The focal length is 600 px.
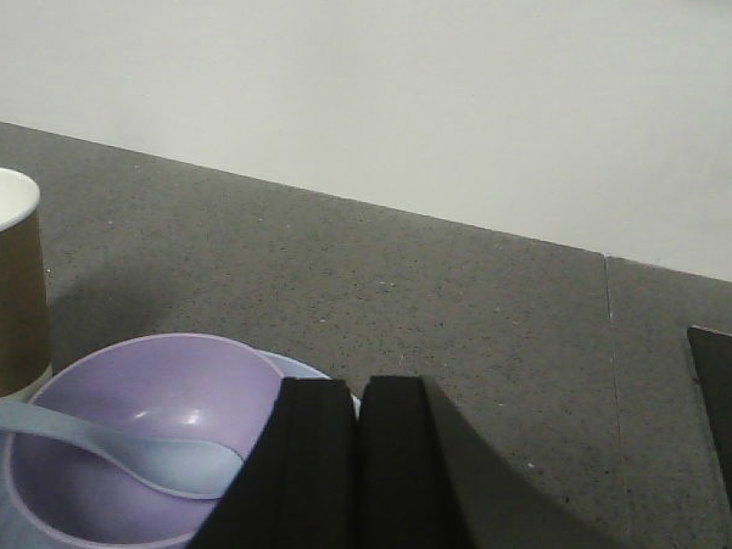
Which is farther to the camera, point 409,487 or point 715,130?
point 715,130

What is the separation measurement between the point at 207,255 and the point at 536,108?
1.078 feet

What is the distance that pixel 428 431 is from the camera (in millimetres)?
97

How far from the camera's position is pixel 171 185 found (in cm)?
64.5

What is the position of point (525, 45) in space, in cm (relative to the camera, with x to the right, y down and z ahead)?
(14.1, -20.3, 53.5)

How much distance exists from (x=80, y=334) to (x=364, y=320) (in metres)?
0.208

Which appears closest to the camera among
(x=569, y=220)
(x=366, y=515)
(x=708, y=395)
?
(x=366, y=515)

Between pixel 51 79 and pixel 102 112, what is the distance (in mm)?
71

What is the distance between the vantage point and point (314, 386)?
107 mm

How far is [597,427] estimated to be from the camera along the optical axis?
407 mm

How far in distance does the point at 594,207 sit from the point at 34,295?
483 millimetres

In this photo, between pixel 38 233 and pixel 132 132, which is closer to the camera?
pixel 38 233

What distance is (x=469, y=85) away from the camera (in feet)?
1.854

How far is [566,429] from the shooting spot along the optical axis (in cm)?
40.3

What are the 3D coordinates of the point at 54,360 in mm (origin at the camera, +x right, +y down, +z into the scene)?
(-211, 59, 410)

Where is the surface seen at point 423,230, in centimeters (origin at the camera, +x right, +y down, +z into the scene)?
(5.9, -4.5, 61.2)

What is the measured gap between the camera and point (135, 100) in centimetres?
67.7

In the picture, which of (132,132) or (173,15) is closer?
(173,15)

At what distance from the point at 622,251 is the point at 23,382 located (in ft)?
1.717

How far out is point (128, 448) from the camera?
0.309 m

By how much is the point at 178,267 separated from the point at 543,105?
0.359 meters

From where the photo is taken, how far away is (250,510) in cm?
7.6

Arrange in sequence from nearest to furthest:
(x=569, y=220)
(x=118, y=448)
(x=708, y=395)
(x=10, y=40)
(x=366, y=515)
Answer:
(x=366, y=515) < (x=118, y=448) < (x=708, y=395) < (x=569, y=220) < (x=10, y=40)
